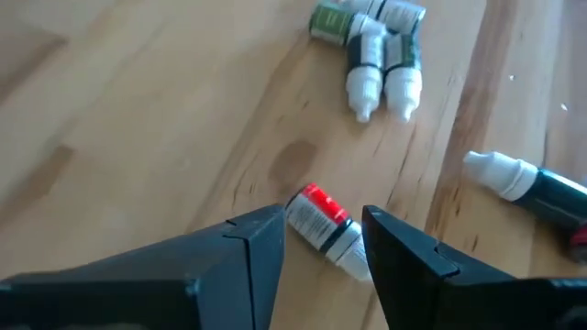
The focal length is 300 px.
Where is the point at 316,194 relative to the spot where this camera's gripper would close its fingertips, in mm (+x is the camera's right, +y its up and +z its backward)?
(-4, 7, -8)

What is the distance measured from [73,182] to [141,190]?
3.3cm

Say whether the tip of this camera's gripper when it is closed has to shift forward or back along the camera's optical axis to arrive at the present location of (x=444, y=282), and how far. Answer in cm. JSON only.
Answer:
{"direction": "back", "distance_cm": 5.3}

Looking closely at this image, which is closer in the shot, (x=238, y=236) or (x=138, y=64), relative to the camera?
(x=238, y=236)

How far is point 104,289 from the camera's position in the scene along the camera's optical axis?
1.37 inches

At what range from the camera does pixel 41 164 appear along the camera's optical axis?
140 mm

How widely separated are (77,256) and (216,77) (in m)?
0.107

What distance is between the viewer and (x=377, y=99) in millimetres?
143

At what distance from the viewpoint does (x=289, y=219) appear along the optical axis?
119 mm

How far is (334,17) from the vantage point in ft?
0.532

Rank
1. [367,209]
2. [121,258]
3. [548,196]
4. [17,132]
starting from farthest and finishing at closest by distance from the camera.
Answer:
[17,132]
[548,196]
[367,209]
[121,258]

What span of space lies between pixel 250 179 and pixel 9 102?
13.8 cm

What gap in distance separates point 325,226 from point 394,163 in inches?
2.06

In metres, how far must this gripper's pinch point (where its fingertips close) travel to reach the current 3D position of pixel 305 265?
0.027

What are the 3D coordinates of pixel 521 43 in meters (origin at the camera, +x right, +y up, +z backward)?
(0.134, 0.073, -0.177)

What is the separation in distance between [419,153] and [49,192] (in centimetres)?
17.4

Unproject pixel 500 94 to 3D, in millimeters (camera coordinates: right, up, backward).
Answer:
(109, 38, -160)

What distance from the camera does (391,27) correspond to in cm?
16.1

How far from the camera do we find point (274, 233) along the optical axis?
8.6cm

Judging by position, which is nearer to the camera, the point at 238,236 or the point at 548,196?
the point at 238,236

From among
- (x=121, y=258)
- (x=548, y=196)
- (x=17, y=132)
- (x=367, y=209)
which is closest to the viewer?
(x=121, y=258)

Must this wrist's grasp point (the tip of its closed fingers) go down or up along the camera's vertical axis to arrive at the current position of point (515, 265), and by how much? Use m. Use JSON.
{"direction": "down", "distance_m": 0.024}

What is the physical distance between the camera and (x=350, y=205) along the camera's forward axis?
133 mm

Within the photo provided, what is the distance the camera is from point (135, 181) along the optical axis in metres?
0.137

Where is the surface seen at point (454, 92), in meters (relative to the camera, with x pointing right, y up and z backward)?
(0.084, 0.040, -0.161)

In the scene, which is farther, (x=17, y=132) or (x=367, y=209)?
(x=17, y=132)
